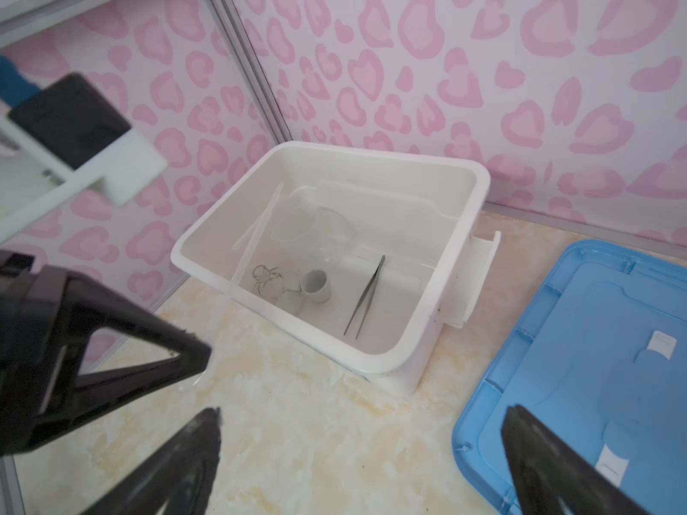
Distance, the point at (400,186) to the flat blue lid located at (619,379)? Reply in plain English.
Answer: ~31.0 centimeters
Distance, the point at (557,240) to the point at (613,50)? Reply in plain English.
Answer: ~21.7 centimeters
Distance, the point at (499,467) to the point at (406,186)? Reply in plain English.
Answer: ~30.3 centimeters
